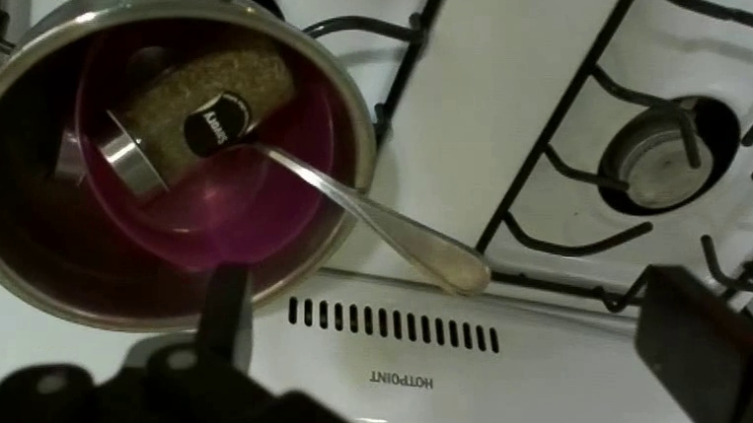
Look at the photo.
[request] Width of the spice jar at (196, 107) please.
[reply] 43 mm.
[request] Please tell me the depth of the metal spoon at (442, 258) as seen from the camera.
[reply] 324 mm.
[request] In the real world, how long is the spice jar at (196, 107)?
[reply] 85 mm.
